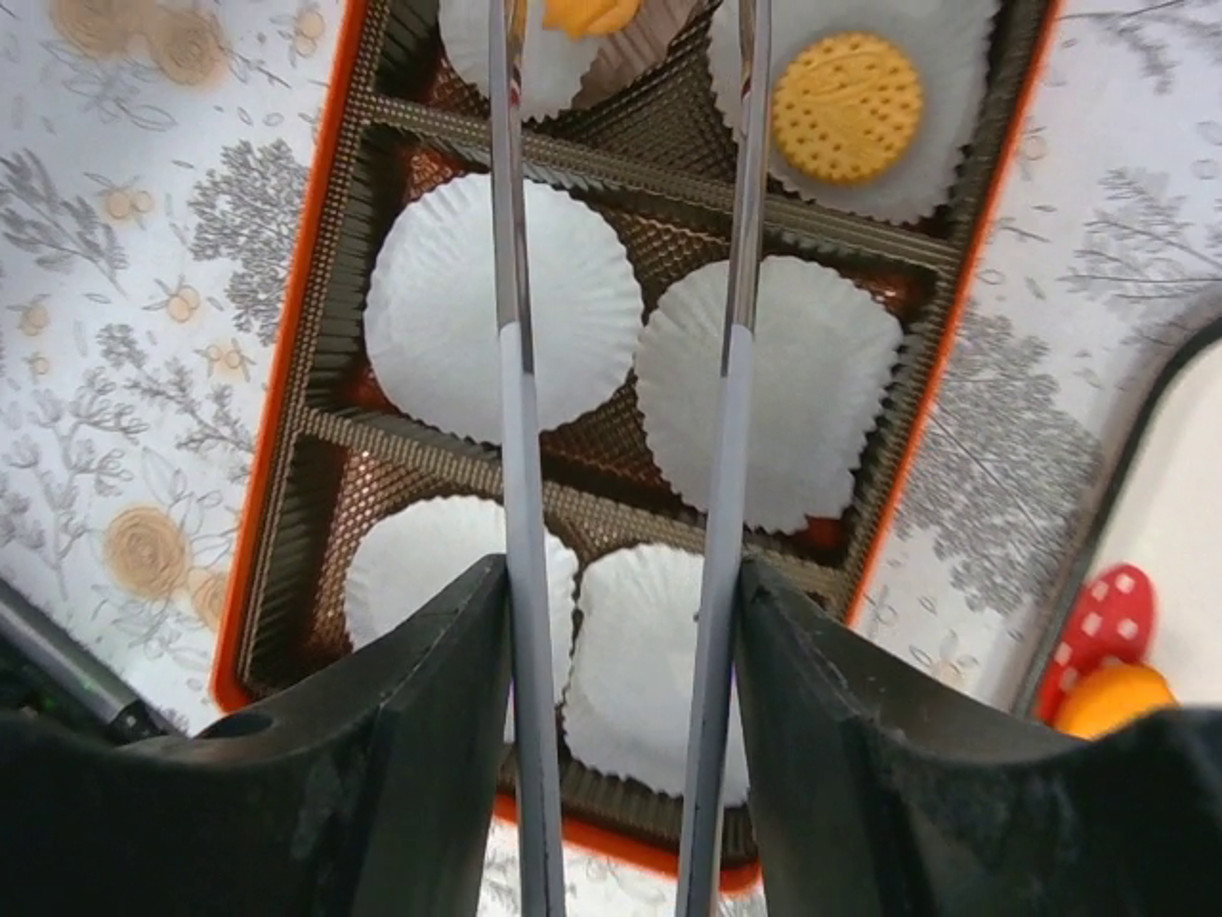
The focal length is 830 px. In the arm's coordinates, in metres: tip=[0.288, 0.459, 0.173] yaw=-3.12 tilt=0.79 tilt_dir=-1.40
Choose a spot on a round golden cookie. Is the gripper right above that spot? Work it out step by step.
Round golden cookie: at (848, 107)
Going straight down, the gripper lands at: (684, 485)
Offset right in the image: about 0.053 m
Offset up in the image: about 0.123 m
Image right, in the arm's axes = (cos(yaw), sin(yaw)) = (cos(-3.12), sin(-3.12)) = (-1.000, -0.022)
Image up, in the arm's axes = (-sin(yaw), cos(yaw)) = (0.022, -1.000)
Move = offset right * image right + offset up * image up = 0.053 * (-1.000, -0.022) + 0.123 * (0.022, -1.000) = (-0.050, -0.124) m
Goal = tip + move = (0.288, 0.459) + (-0.050, -0.124) = (0.238, 0.335) m
Distance to move = sqrt((-0.050)^2 + (-0.124)^2) = 0.134 m
Lined up (within 0.02 m)? 0.134 >= 0.02, so no
